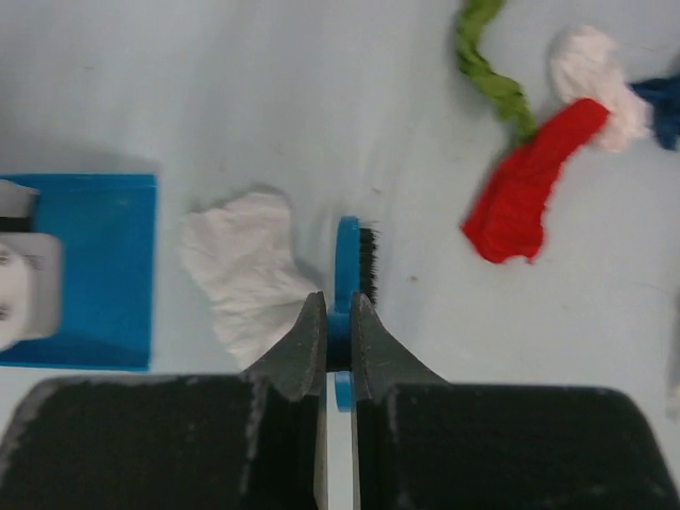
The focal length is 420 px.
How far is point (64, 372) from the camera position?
0.902ft

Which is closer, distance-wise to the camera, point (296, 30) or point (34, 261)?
point (34, 261)

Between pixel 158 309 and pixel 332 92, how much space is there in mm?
186

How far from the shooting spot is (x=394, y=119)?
0.277m

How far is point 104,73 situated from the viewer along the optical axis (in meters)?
0.288

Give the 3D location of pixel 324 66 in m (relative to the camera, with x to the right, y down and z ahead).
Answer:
(-0.011, -0.127, 0.282)

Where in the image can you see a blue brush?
(349, 250)

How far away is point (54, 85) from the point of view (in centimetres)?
28.9

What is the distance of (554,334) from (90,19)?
0.382 meters

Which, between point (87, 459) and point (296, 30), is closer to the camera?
point (87, 459)

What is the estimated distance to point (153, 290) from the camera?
0.907 feet

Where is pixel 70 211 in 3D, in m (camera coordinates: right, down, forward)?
(-0.185, -0.029, 0.282)

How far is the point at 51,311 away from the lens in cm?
16.5

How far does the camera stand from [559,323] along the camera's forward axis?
0.868 ft

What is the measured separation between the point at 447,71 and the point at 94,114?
24.4 cm

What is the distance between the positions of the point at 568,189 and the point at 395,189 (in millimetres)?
113

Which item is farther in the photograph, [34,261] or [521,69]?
[521,69]

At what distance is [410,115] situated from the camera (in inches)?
10.90
